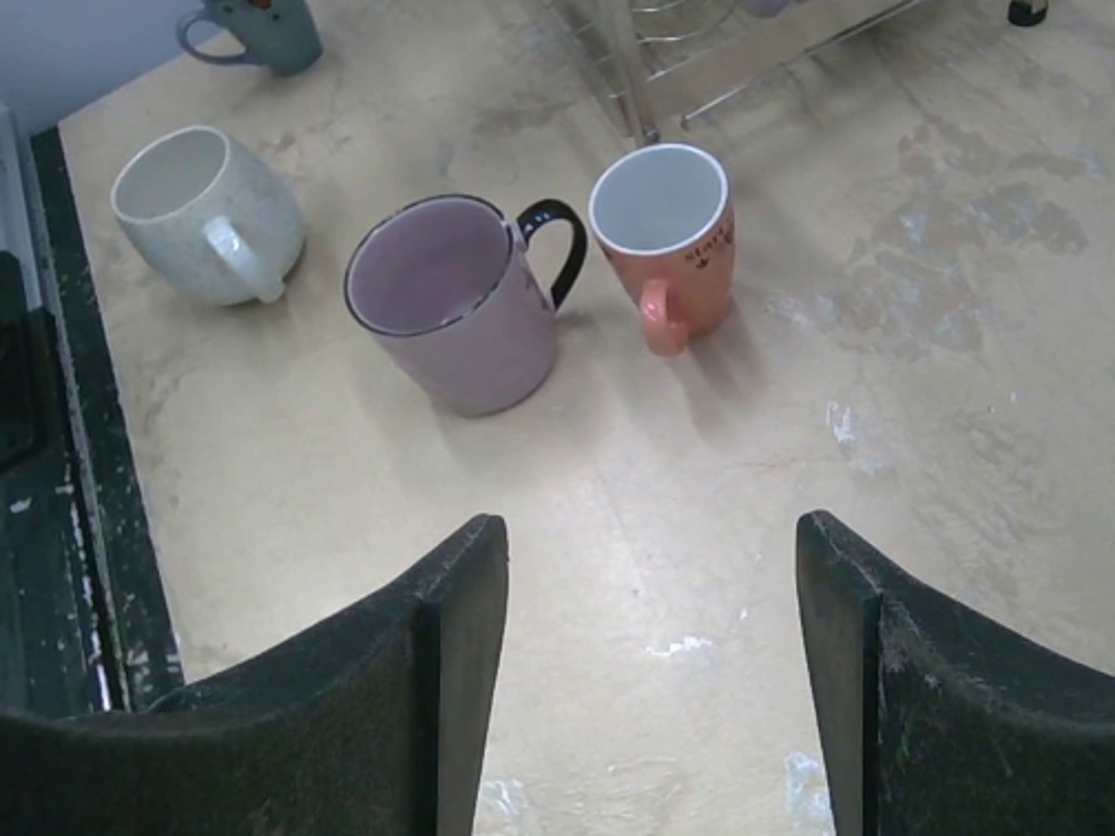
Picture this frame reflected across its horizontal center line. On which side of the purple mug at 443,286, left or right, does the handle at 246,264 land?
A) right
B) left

B

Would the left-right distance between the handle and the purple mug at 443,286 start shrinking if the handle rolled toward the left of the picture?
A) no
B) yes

A

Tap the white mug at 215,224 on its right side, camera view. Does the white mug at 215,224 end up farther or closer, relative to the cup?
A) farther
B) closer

A

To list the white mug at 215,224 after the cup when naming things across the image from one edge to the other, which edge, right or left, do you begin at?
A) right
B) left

A

